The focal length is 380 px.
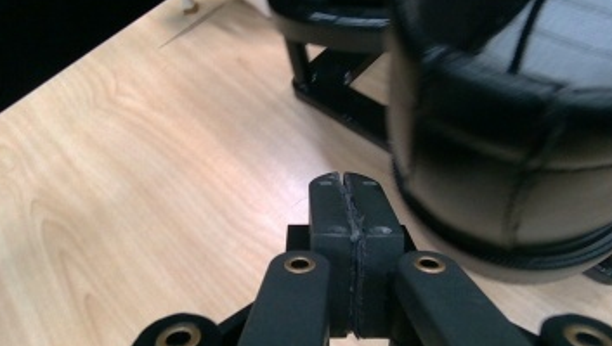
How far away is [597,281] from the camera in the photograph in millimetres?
209

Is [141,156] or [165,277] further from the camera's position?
[141,156]

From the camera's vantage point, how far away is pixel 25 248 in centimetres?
30.4

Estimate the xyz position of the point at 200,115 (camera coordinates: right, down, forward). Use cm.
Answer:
(-9.5, -5.2, 34.4)

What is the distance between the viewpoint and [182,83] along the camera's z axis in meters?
0.372

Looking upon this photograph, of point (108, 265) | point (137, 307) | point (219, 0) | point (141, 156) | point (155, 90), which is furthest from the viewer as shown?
point (219, 0)

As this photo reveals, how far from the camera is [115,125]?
0.360m

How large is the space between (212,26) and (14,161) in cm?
23.6

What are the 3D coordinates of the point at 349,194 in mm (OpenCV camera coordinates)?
(12, 6, 100)

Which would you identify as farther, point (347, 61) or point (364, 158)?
point (347, 61)

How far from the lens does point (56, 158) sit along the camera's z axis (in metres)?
0.352

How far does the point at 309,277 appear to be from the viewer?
6.7cm

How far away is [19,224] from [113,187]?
0.279 ft

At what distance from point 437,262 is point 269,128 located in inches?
10.20

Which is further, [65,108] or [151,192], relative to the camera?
[65,108]

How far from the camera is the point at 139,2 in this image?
0.530 m

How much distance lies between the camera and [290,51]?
294 millimetres

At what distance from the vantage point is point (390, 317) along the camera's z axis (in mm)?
77

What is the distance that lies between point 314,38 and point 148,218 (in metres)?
0.187

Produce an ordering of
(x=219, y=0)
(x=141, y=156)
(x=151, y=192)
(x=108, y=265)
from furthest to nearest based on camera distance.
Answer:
1. (x=219, y=0)
2. (x=141, y=156)
3. (x=151, y=192)
4. (x=108, y=265)

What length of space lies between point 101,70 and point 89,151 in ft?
0.367

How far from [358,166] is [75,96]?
1.015 ft

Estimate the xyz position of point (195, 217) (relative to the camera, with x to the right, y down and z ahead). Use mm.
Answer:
(-84, 34, 287)
